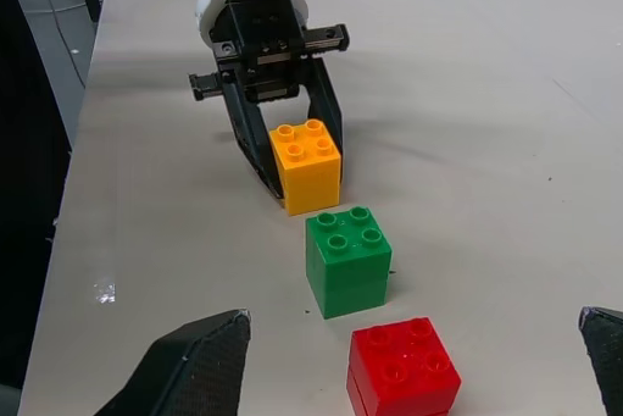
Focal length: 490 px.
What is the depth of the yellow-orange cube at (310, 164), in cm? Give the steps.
Real size ≈ 3.1 cm
Opposite edges: (280, 172), (340, 158)
Apparent size = √((340 − 280)² + (172 − 158)²) = 62 px
Depth = focal length × real size / apparent size = 490 × 3.1 / 62 = 24.5 cm
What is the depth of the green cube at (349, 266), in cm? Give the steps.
Real size ≈ 4.3 cm
Opposite edges: (337, 214), (359, 309)
Apparent size = √((359 − 337)² + (309 − 214)²) = 98 px
Depth = focal length × real size / apparent size = 490 × 4.3 / 98 = 21.5 cm
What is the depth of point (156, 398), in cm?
6.5
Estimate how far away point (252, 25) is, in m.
0.252
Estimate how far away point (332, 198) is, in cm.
26.1
